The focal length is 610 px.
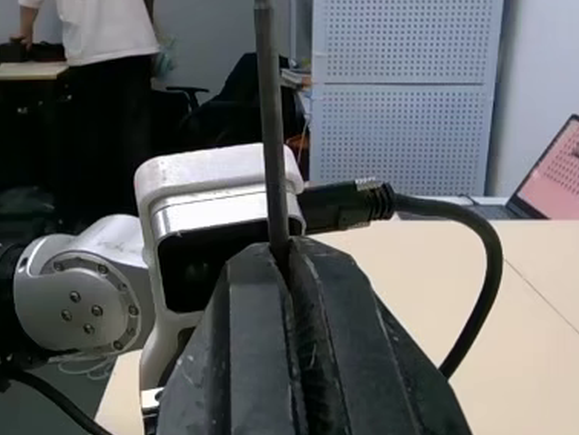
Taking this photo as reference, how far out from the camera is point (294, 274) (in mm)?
88

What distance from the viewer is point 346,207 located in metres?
0.184

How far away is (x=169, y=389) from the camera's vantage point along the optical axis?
0.066 metres

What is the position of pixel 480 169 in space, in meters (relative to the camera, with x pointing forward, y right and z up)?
(1.494, 0.450, 0.115)

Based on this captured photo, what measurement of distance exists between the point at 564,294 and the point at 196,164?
1.702ft

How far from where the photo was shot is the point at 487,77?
1.417 meters

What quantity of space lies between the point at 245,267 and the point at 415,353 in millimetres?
24

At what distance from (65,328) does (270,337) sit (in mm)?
216

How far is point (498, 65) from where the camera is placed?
1.430 m

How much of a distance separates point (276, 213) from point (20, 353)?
22.6 cm

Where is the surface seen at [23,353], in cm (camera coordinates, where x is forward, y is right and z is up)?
(27.4, -12.6, -6.5)

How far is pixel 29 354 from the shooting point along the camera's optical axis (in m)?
0.275

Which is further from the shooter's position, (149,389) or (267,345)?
(149,389)

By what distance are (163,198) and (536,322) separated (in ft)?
1.553

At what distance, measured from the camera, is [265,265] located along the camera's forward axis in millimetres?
83

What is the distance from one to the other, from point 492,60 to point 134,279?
4.344 feet

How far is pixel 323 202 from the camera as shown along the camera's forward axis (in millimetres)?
183

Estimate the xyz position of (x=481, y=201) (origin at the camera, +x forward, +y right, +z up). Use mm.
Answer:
(1284, 389, 33)

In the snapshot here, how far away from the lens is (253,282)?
7.8cm
